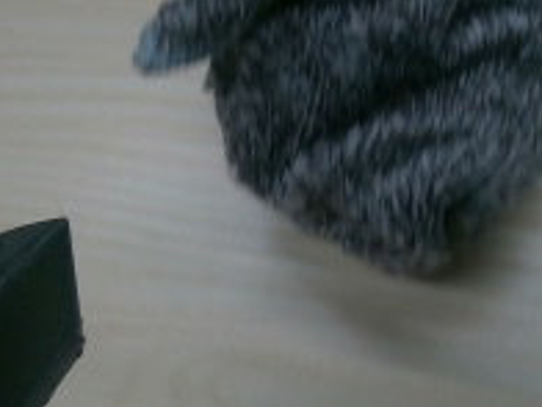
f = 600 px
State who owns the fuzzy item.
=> I can't tell from a photo.
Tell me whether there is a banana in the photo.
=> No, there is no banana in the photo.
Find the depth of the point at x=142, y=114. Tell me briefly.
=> About 23.8 centimeters from the camera.
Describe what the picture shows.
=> A fuzzy dark grey item lies on a pale wood-grain surface, with a dark gripper part at the lower left edge.
